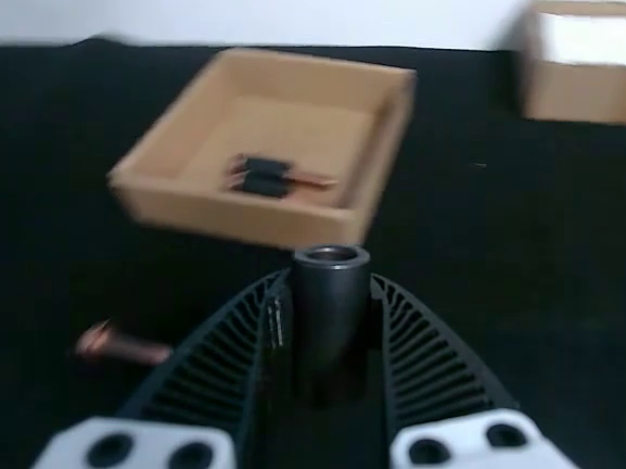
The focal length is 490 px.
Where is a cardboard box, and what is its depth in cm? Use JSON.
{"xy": [331, 116], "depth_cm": 40.7}
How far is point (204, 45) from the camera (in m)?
0.490
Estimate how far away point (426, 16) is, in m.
0.446
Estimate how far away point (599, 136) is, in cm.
37.7
